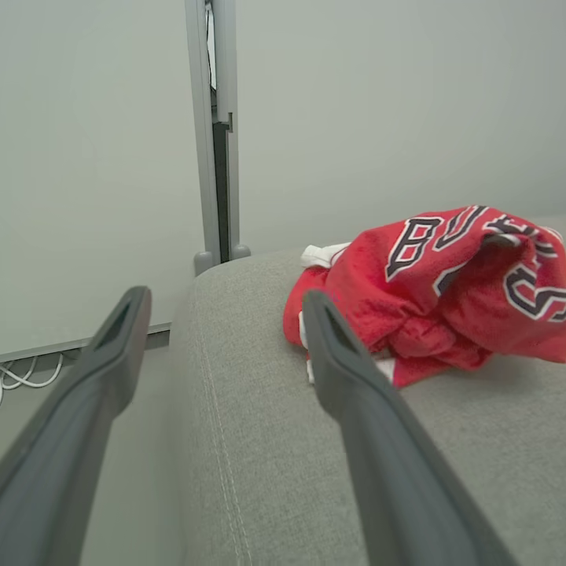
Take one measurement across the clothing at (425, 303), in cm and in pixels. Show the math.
True size: about 11.8 cm
Endpoints: (412, 217), (437, 373)
Apparent size = sqrt((437 - 412)^2 + (373 - 217)^2) = 158 px
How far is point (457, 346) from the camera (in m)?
0.27
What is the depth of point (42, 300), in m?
0.75
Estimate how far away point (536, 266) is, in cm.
21.7
